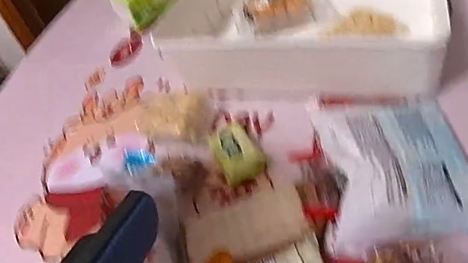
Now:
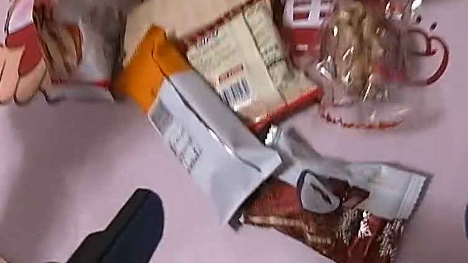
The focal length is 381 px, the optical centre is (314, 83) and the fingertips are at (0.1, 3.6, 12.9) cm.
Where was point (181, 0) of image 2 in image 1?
[238, 223]
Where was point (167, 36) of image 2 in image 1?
[232, 259]
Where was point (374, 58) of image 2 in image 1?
out of view
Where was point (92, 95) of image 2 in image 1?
out of view
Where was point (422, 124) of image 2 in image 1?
out of view
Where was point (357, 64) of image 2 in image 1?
out of view
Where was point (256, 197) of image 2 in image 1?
out of view
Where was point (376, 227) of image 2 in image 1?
out of view
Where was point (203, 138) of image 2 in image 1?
out of view
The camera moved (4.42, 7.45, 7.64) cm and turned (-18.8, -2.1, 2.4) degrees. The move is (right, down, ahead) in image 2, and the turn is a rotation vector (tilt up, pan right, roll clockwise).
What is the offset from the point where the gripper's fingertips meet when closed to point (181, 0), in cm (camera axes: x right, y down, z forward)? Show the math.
Match in image 1: (238, 223)
Lens distortion: too large to triangulate
Depth by eye ~ 25.4 cm
Right of the camera ~ -9.4 cm
Down from the camera ~ -5.9 cm
From the fingertips = (right, down, depth) - fingertips = (-9.4, -5.9, 25.4) - (0.1, 3.6, 12.9) = (-9.5, -9.5, 12.5) cm
Would closing now pinch that exact spot? no
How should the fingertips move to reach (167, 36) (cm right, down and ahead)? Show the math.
Match in image 1: (232, 259)
Lens distortion: large, but it mostly cancels out here
Corrected for the turn = (232, 259) rotated by (18.8, 2.1, -2.4) degrees = (257, 125)
Disparity in x = 257 - 167 = 90 px
Pixels from centre = 257 - 314 = -57 px
Depth = (focal length * move right - pixels from centre * move ahead) / disparity = (381 * 4.42 - (-57) * 7.64) / 90 = (1684.02 - (-435.48)) / 90 = 2119.5 / 90 = 23.6 cm
Right of the camera ~ -9.7 cm
Down from the camera ~ -3.1 cm
From the fingertips = (right, down, depth) - fingertips = (-9.7, -3.1, 23.6) - (0.1, 3.6, 12.9) = (-9.8, -6.7, 10.7) cm
Would closing now pinch that exact spot? no
